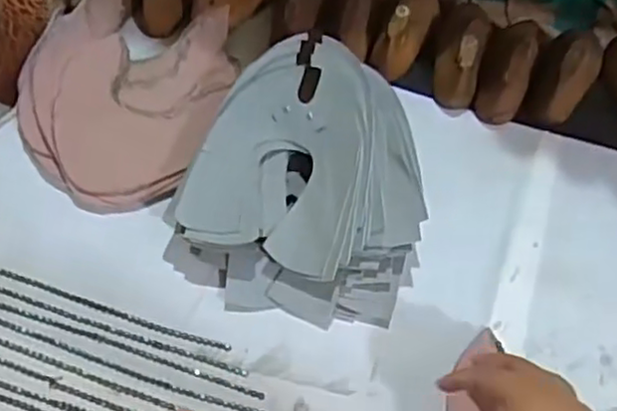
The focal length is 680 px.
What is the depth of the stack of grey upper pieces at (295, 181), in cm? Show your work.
Edges: (316, 33), (316, 327)
Physical size ≈ 23.7 cm
Apparent size = 327 − 33 = 294 px
Depth = focal length × physical size ÷ apparent size = 680 × 23.7 ÷ 294 = 54.8 cm
